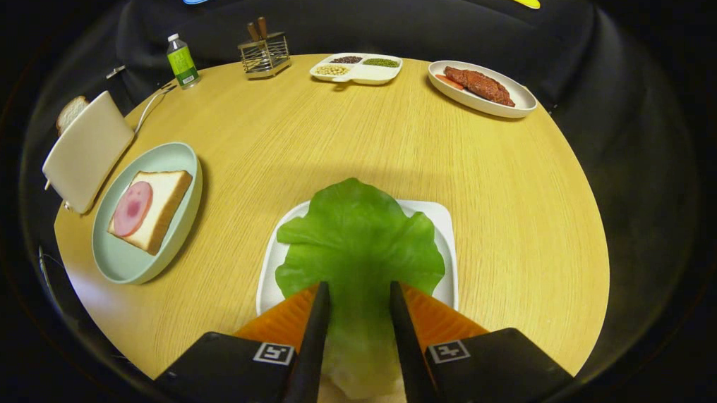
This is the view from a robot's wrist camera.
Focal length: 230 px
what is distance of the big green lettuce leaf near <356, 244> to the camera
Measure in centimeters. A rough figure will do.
16 cm
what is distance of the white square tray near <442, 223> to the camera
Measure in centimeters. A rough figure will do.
18 cm
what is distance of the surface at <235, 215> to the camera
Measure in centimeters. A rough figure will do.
20 cm
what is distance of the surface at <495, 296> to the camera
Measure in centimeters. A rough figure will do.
15 cm
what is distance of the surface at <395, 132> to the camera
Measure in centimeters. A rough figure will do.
27 cm
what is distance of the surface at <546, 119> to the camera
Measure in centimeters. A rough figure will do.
30 cm
